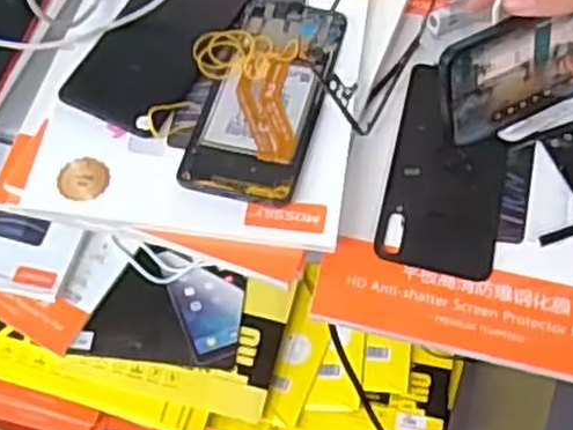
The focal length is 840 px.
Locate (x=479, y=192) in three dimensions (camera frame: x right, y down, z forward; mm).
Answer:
(122, -14, 533)

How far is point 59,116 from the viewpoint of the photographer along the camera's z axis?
53.5cm

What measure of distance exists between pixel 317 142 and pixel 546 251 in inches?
6.05

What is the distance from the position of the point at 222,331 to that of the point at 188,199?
42.0 cm

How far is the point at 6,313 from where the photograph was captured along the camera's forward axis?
0.92 m

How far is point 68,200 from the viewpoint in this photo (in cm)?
51.2

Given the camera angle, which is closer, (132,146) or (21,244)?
(132,146)

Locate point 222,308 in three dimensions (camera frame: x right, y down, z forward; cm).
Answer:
(-6.9, 10.1, 91.2)

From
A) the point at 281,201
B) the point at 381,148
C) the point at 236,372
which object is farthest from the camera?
the point at 236,372

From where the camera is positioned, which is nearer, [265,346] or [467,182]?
[467,182]

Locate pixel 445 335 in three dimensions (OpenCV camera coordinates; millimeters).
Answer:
(92, 70, 495)

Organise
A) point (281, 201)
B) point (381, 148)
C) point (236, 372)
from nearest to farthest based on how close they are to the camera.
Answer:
point (281, 201), point (381, 148), point (236, 372)

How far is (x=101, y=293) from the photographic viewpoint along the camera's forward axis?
0.92 m

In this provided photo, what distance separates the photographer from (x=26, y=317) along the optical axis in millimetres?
913

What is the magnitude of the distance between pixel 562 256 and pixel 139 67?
0.958ft

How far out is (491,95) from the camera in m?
0.51

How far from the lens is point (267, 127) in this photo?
51.9cm

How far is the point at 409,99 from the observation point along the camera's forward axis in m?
0.56

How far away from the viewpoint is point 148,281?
0.92 metres

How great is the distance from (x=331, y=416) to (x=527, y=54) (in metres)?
0.50

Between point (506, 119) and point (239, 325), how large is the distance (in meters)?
0.46

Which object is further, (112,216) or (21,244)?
(21,244)

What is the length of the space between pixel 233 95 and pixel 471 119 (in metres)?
0.15
